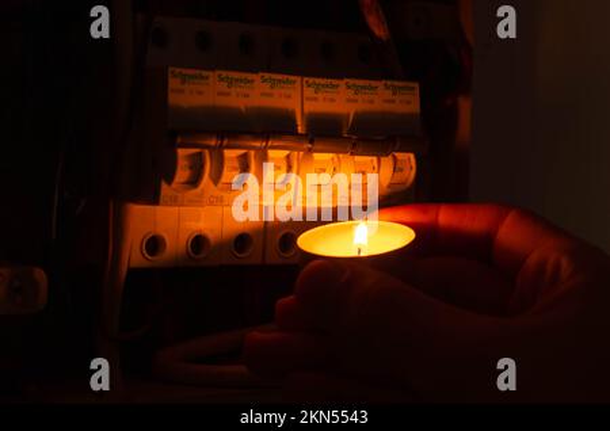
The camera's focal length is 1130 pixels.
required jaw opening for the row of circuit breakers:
0.107 meters
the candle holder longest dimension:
0.041 meters
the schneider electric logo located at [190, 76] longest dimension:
0.013 meters
